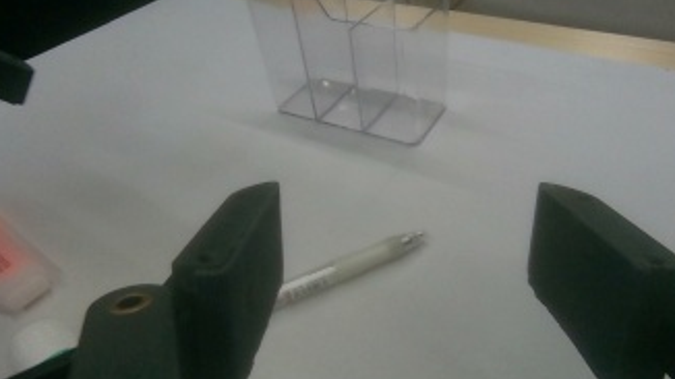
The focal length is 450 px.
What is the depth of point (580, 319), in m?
0.081
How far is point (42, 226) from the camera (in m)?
0.292
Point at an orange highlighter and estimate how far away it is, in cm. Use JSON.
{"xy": [11, 276], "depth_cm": 24.6}
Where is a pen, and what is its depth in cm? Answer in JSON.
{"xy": [348, 266], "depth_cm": 24.0}
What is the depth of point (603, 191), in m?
0.269
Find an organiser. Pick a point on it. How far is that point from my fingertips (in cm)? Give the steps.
Where the fingertips would meet: pixel (401, 217), depth: about 11.2 cm
Organiser: pixel (379, 44), depth: about 27.4 cm
Forward = object depth - fingertip depth = 27.4 - 11.2 = 16.2 cm
Right of the fingertips: about 0.0 cm
Down from the fingertips: about -9.3 cm
Straight-line distance = sqrt(forward^2 + right^2 + down^2) = sqrt(16.2^2 + 0.0^2 + (-9.3)^2) = 18.7 cm
